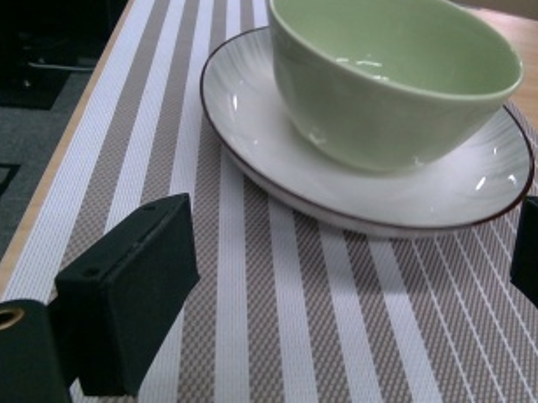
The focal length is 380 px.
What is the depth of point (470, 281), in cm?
17.4
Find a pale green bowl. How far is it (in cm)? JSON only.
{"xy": [398, 72], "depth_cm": 23.4}
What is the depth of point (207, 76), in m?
0.189
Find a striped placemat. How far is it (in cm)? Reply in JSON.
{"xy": [332, 316], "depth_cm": 14.8}
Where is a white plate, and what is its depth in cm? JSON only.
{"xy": [451, 195], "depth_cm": 20.2}
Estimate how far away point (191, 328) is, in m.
0.133
